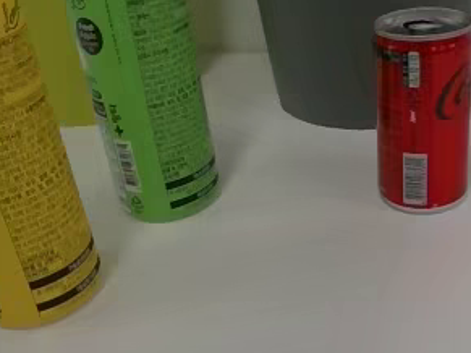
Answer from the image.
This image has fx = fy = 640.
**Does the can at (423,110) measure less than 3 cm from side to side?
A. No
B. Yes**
A. No

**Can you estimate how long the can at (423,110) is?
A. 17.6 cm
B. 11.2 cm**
B. 11.2 cm

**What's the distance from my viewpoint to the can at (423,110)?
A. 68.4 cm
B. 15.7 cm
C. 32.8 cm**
C. 32.8 cm

